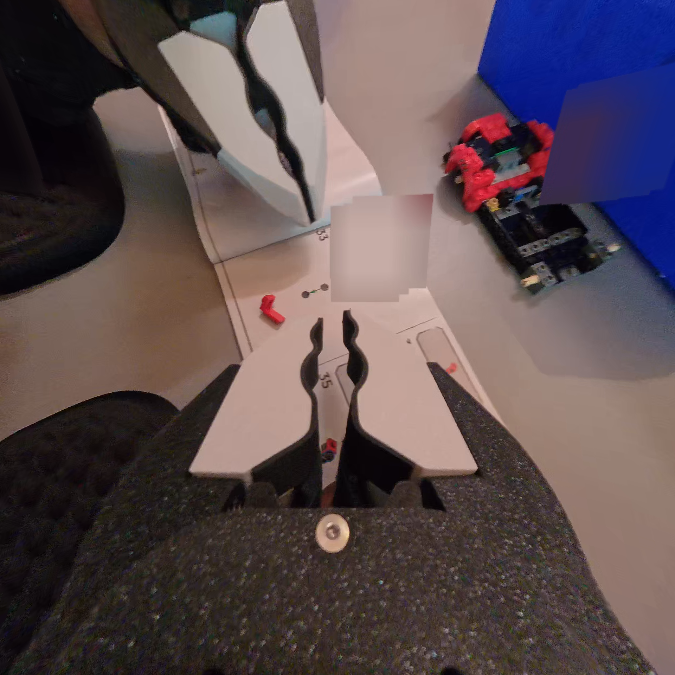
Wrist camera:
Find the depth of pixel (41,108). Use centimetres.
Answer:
Around 18.5 centimetres
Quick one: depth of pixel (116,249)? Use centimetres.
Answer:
Around 20.3 centimetres
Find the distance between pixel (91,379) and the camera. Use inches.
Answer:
Around 6.9 inches
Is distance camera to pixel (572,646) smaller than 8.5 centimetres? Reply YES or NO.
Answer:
YES
